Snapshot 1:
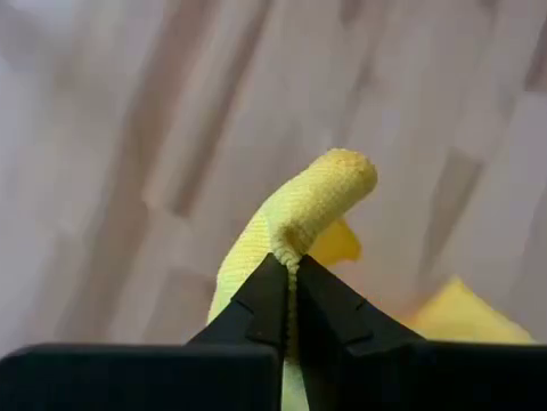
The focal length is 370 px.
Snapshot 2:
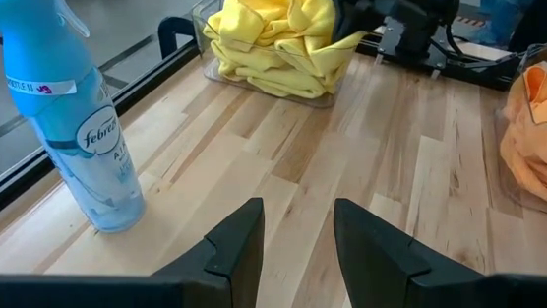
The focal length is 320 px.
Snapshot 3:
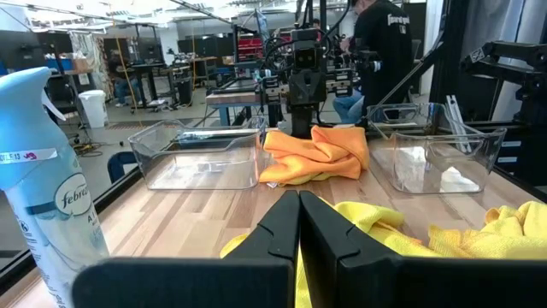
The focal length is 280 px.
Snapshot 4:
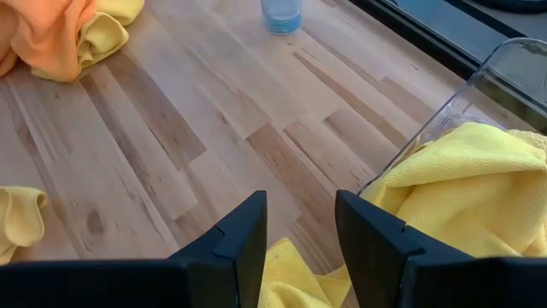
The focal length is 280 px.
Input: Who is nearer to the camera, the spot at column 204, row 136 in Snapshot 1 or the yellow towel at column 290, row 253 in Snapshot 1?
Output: yellow towel at column 290, row 253 in Snapshot 1
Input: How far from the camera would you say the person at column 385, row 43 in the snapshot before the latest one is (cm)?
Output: 160.4
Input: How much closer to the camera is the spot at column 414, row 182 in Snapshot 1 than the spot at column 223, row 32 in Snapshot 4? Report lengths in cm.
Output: 12.8
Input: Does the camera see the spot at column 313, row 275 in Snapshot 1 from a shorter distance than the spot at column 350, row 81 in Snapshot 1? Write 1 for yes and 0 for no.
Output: 1
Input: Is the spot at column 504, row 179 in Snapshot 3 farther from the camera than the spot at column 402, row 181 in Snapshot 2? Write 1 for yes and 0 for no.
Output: 1
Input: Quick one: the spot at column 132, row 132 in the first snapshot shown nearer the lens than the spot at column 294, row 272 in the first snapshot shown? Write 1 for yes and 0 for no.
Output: 0
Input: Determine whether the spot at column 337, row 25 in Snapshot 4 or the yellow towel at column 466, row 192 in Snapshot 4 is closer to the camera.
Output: yellow towel at column 466, row 192 in Snapshot 4
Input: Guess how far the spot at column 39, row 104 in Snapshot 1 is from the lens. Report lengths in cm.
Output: 31.4
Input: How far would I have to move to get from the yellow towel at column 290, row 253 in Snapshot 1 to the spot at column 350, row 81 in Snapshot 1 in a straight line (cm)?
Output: 25.1
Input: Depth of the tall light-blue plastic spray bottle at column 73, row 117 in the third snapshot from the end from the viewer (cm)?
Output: 22.5
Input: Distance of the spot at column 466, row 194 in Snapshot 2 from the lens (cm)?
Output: 40.2
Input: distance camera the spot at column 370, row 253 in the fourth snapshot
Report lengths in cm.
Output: 7.5
